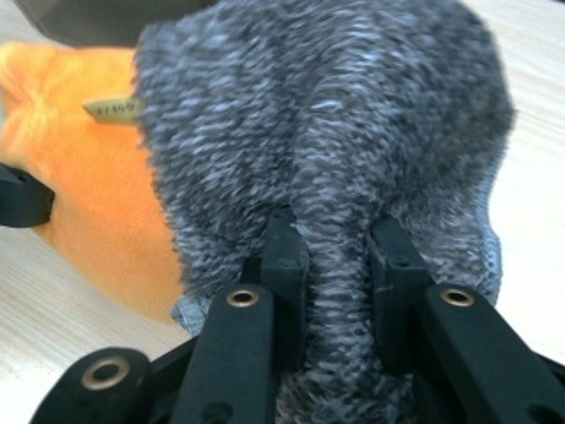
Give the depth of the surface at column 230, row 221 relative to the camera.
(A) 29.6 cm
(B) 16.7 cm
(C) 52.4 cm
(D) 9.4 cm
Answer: D
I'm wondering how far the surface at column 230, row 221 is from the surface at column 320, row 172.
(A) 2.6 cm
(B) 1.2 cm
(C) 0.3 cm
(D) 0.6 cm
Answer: A
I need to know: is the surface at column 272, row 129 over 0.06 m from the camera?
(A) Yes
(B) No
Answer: A
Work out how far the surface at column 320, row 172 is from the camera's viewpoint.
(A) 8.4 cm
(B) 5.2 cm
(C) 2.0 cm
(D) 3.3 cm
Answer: A
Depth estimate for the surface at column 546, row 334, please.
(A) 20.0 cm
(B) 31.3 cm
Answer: A
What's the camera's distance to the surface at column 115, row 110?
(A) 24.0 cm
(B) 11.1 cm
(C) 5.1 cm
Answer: B
